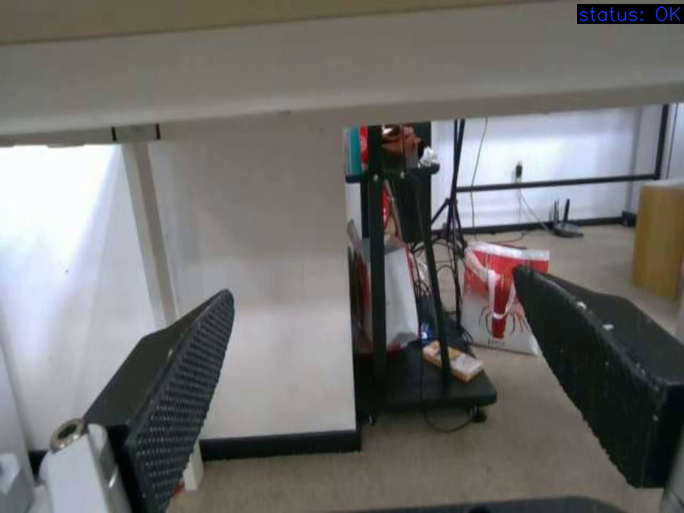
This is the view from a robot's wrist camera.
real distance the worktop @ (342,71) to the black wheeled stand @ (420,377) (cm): 97.5
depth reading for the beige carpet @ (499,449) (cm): 96.1
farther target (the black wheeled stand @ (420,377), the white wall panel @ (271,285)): black wheeled stand
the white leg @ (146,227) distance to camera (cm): 75.1
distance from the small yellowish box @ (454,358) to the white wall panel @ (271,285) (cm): 63.5
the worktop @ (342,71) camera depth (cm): 25.5
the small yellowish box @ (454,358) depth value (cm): 114.8
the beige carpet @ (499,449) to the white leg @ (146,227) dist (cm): 99.1
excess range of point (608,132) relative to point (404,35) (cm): 260.7
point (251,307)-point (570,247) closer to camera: point (251,307)
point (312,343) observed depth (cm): 93.0
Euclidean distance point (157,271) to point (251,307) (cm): 23.4
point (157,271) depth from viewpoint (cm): 77.8
